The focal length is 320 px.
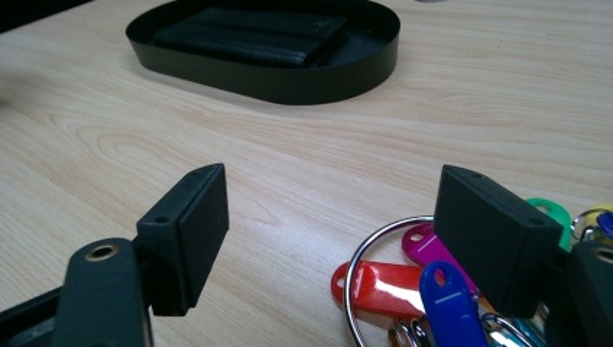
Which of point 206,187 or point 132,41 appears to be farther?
point 132,41

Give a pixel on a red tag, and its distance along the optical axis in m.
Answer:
(376,285), 0.130 m

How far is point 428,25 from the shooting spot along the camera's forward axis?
33.2 cm

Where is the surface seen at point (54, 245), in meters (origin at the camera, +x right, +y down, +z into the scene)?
(-0.140, 0.040, 0.173)

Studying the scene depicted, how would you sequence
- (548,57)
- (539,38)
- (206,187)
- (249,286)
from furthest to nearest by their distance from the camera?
(539,38) → (548,57) → (249,286) → (206,187)

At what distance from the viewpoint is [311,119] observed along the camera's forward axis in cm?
23.2

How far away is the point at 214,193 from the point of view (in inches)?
3.51

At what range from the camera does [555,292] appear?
64mm

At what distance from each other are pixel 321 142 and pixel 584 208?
0.146m

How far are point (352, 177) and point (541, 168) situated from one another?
107mm

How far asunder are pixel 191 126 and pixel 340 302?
0.570ft

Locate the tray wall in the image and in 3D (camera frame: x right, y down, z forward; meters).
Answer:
(288,84), at (-0.013, -0.066, 0.235)

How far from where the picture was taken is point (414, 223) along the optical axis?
15.4 centimetres

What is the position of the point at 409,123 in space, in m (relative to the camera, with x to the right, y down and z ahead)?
(0.072, -0.034, 0.218)

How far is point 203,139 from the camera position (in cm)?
22.8

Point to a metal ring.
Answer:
[347,288]

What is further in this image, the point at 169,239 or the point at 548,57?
the point at 548,57

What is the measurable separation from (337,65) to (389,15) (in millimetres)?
104

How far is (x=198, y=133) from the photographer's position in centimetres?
23.3

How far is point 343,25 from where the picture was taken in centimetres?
30.7
